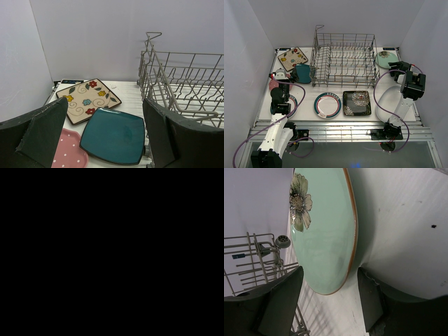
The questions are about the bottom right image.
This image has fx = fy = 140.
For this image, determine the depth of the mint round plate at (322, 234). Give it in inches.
Roughly 8.0 in
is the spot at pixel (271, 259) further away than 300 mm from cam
Yes
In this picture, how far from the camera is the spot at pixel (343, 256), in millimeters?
Roughly 162 mm
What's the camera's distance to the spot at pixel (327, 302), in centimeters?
Roughly 23.7 cm
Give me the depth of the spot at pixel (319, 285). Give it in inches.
Roughly 8.2 in
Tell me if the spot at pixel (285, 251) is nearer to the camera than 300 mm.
No
